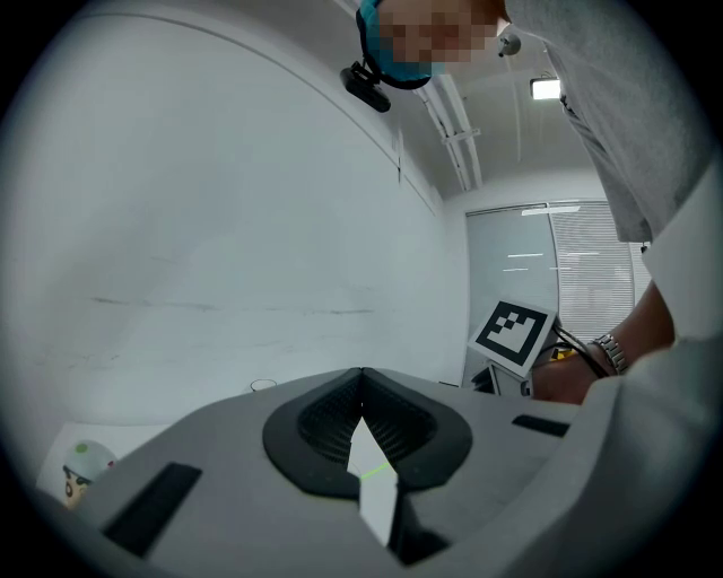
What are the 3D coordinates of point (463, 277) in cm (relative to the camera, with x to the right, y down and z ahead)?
(117.5, -11.3, 178.9)

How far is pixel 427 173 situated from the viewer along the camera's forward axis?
1.60m

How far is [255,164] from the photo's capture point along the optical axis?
0.41 m

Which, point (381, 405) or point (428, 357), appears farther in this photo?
point (428, 357)

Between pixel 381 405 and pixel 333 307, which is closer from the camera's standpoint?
pixel 381 405

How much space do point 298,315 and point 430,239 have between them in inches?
57.34

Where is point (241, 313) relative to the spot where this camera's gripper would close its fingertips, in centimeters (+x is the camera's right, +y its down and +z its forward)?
(-33.8, 1.9, 30.0)

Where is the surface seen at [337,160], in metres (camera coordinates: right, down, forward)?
(-0.111, -0.575, 0.669)

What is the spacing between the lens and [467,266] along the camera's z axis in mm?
1762

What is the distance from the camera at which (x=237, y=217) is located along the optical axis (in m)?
0.39

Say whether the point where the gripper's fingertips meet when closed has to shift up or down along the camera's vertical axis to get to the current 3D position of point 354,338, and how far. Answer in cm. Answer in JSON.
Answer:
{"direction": "down", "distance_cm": 18.2}

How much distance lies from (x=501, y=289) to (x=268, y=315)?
218.3cm

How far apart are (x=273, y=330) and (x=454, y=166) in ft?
7.39

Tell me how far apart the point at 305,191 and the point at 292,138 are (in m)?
0.22

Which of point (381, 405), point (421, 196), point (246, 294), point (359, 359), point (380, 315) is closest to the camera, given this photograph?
point (381, 405)

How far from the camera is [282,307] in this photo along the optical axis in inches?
20.07

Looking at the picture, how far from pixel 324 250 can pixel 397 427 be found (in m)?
0.63

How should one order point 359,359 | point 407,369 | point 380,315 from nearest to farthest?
point 359,359 < point 380,315 < point 407,369

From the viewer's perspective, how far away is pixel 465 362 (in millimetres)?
1710

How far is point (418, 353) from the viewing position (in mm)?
1323

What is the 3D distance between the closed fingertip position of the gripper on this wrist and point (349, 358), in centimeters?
68.2

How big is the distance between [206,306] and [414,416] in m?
0.50

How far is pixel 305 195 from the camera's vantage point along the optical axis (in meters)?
0.56

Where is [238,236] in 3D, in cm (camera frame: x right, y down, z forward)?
(-33.8, -14.0, 40.2)

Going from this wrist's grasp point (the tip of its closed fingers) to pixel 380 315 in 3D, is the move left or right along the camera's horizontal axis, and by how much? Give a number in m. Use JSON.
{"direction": "right", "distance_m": 0.093}

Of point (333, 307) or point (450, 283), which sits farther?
point (450, 283)

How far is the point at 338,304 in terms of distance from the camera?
0.69 meters
